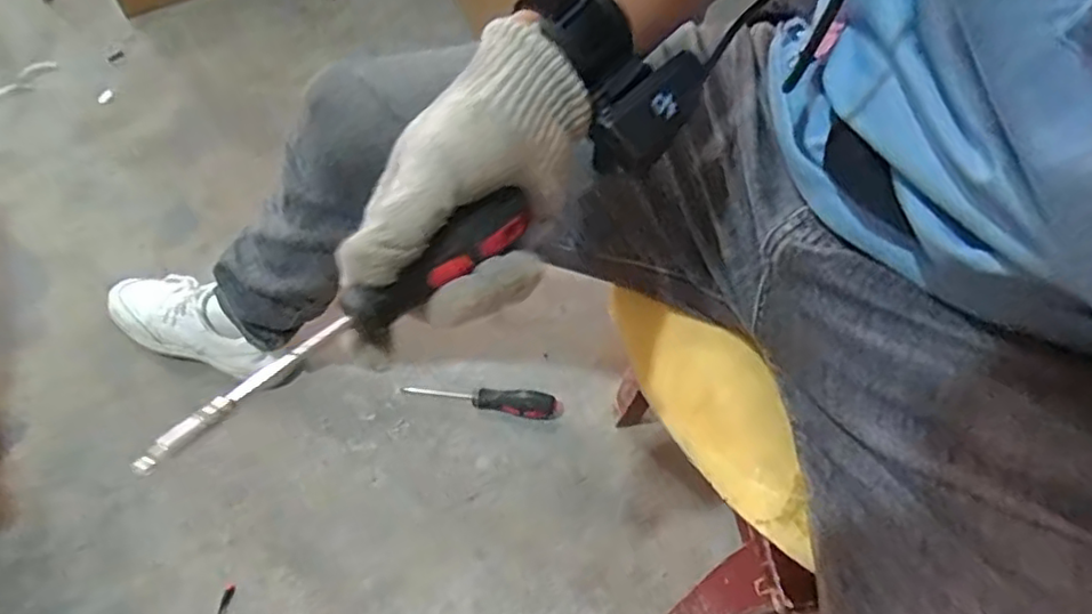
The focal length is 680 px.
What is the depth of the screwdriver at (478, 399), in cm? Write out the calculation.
Edge pixels: (401, 388), (562, 411)
Physical size across the view ≈ 21.1 cm
Apparent size = sqrt((562 - 401)^2 + (411 - 388)^2) = 163 px
Distance = focal length * physical size / apparent size = 680 * 21.1 / 163 = 88.0 cm
